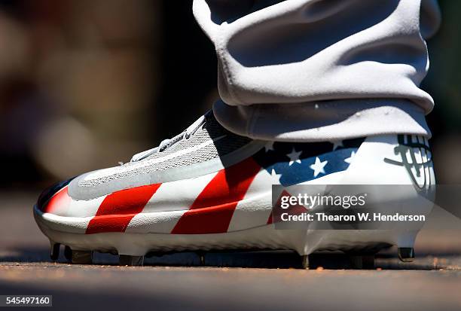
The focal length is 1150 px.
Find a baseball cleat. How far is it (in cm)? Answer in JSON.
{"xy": [224, 196], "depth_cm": 86.8}
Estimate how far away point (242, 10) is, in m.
0.885
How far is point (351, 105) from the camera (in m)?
0.840
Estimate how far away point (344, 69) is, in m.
0.839
